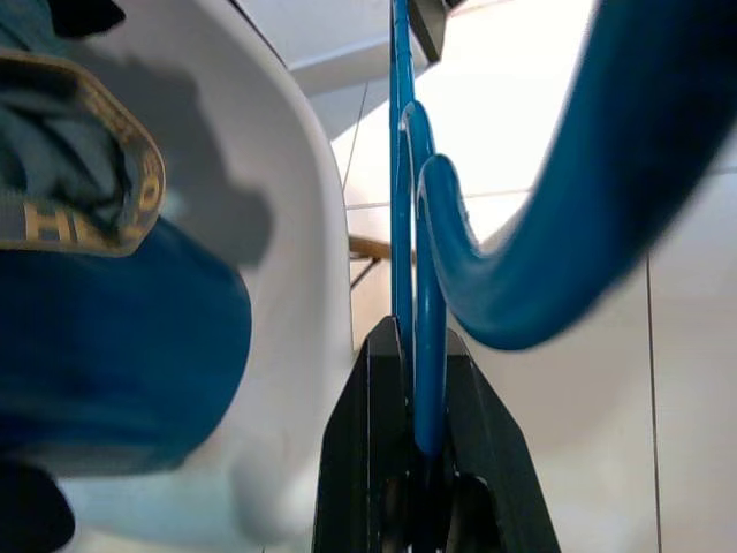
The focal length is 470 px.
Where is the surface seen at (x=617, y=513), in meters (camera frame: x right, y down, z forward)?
(0.306, 0.309, 0.583)

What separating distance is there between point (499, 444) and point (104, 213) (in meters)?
0.265

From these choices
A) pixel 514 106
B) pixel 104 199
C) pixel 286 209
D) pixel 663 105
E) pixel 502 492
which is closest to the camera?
pixel 663 105

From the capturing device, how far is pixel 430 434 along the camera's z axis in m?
0.068

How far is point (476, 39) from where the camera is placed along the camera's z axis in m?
0.962

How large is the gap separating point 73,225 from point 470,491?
0.250 meters

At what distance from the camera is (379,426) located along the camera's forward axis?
0.069 meters

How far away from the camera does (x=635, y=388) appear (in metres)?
0.618

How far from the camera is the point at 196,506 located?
0.402 meters

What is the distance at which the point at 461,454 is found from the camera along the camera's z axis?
6.4cm

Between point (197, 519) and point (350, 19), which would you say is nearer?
point (197, 519)

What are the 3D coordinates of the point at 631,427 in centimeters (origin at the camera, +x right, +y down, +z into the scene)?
(33.5, 21.1, 60.5)

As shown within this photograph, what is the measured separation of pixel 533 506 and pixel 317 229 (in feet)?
1.090

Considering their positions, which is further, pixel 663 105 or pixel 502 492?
pixel 502 492

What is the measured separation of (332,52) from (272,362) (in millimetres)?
845

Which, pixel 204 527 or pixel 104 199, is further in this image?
pixel 204 527

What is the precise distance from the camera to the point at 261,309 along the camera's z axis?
447mm

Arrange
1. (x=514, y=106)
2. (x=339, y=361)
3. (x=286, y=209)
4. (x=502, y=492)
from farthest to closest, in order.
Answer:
(x=514, y=106) > (x=286, y=209) > (x=339, y=361) > (x=502, y=492)

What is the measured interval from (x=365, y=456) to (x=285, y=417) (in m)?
0.326

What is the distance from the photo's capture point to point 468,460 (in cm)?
6.4

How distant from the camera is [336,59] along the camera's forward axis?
1.053 m

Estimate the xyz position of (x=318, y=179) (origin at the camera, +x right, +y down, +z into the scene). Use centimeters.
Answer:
(-4.2, -6.8, 38.0)

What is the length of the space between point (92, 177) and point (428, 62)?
0.881 meters
